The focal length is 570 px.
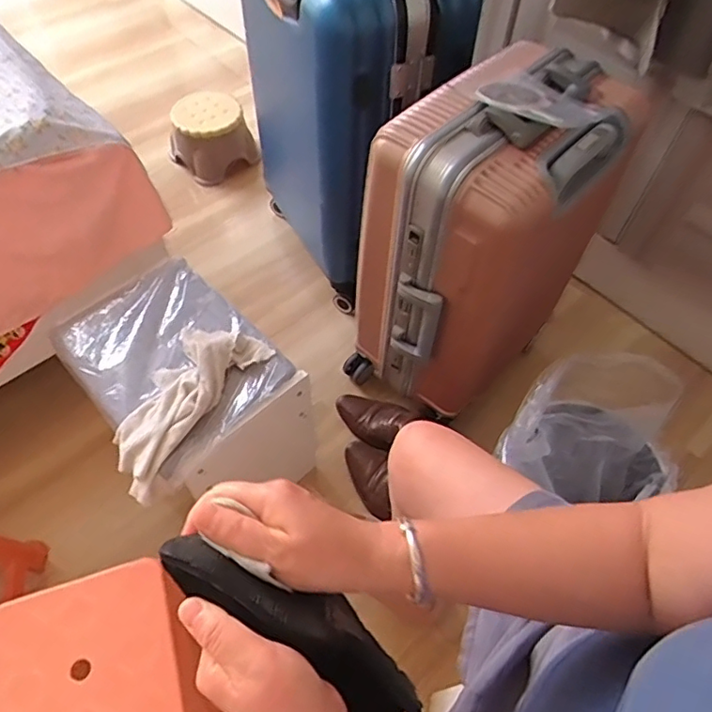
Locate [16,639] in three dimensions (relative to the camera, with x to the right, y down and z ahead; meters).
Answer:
(-0.417, 0.348, 0.697)

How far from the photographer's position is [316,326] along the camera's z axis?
1.40 meters

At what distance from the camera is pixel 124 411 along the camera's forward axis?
30.71 inches

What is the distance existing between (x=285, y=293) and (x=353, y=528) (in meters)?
1.10

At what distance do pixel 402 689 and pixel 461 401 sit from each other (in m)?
0.72

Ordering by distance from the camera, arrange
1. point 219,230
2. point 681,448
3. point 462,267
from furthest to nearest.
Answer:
point 219,230
point 681,448
point 462,267

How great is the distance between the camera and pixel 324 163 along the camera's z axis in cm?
109.4

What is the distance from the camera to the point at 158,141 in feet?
5.71

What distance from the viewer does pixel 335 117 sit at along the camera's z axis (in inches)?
39.52

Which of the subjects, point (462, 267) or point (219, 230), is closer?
point (462, 267)

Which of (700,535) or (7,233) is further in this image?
(7,233)

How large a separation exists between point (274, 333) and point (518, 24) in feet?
3.36

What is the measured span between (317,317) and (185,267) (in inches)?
19.60

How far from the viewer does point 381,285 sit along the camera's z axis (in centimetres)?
97.9

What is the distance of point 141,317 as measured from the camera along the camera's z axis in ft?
2.83

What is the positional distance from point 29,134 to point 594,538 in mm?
921

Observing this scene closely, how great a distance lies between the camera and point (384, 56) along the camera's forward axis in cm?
91.2

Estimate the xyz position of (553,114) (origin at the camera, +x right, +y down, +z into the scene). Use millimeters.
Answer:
(246, -301, 705)

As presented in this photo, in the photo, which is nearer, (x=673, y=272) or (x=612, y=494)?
(x=612, y=494)

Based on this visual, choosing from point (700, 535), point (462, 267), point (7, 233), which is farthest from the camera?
point (7, 233)

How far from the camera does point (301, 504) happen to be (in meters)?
0.34

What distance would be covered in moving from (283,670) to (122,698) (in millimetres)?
523

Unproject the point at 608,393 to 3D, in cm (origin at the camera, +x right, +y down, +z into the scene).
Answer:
(38.7, 5.7, 87.1)
